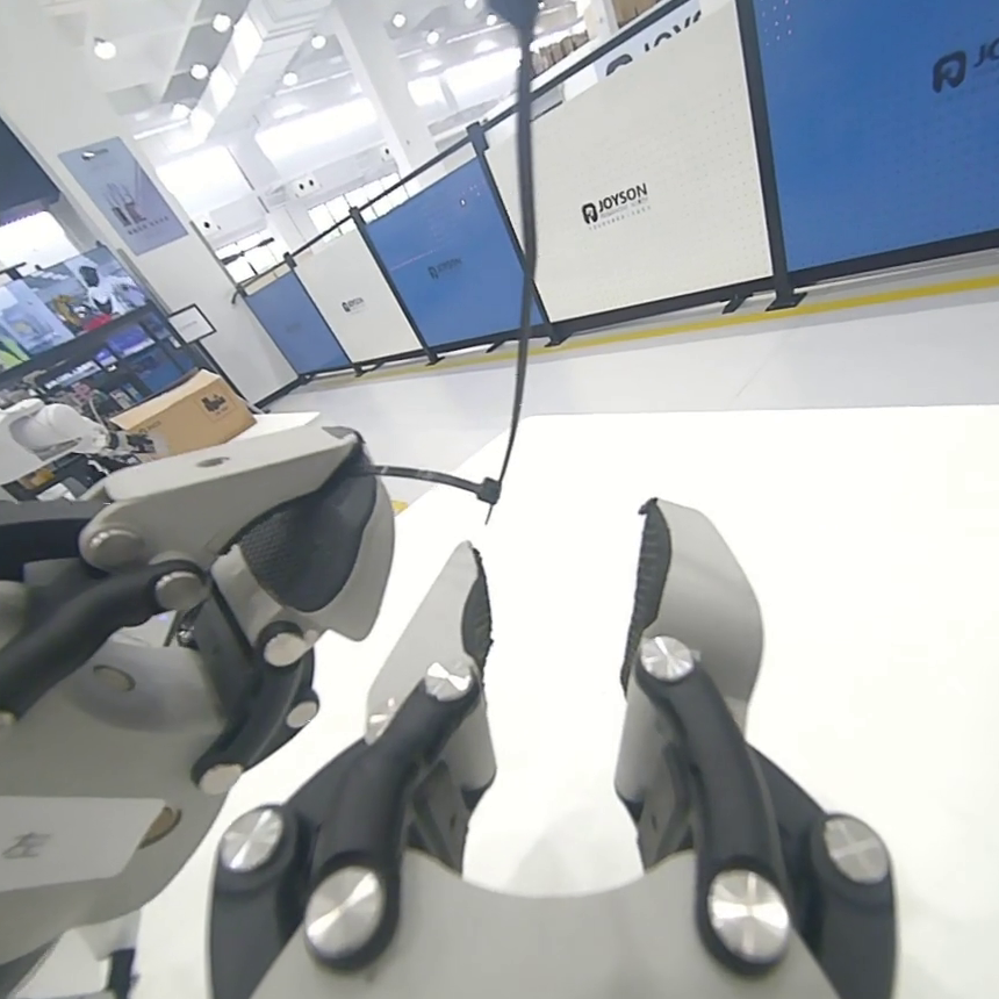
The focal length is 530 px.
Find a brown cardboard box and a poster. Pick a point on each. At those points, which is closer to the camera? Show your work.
Brown cardboard box: at (198, 415), depth ≈ 142.2 cm
Poster: at (109, 172), depth ≈ 402.0 cm
Depths: 142.2 < 402.0
Answer: brown cardboard box
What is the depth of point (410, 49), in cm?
480.2
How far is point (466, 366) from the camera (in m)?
3.393
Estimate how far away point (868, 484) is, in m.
0.344
